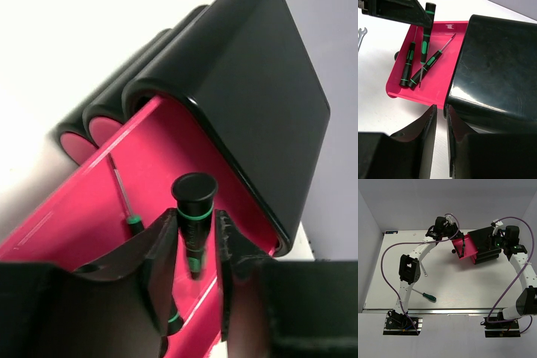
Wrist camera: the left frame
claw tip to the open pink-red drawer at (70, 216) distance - 8.4 cm.
